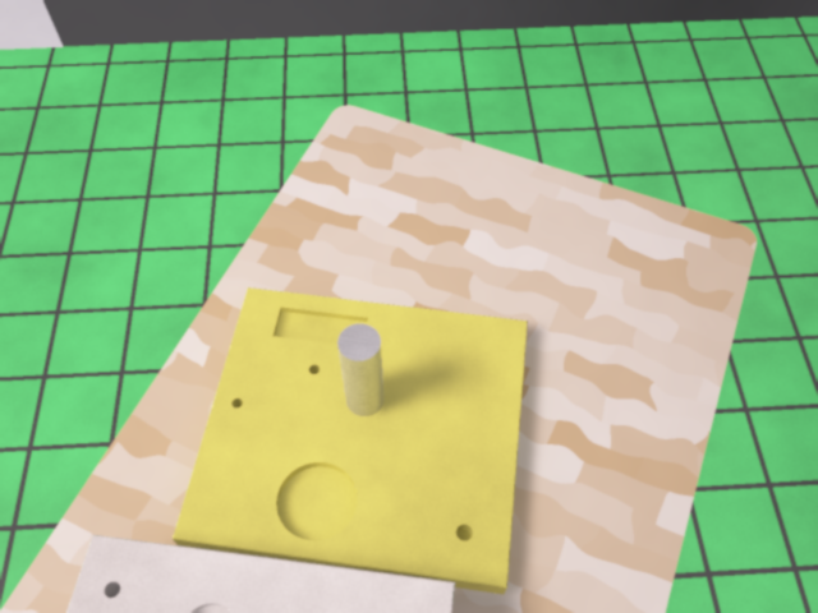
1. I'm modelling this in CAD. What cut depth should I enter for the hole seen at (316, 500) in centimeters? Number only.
0.6
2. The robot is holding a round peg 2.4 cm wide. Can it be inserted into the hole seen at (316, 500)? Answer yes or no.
yes
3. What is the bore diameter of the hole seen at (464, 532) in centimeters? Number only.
0.7
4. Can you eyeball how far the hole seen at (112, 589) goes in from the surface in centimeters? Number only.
1.0
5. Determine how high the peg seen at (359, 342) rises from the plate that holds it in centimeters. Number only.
5.4
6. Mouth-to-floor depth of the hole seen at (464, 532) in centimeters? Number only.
0.8
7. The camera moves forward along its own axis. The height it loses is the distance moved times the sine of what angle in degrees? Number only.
57
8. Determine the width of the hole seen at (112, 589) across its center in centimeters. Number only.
0.6
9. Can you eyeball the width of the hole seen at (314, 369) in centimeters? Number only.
0.5
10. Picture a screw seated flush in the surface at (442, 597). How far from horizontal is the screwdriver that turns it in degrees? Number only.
90
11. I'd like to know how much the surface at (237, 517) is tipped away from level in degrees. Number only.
0
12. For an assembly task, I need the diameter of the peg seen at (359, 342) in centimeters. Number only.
1.8
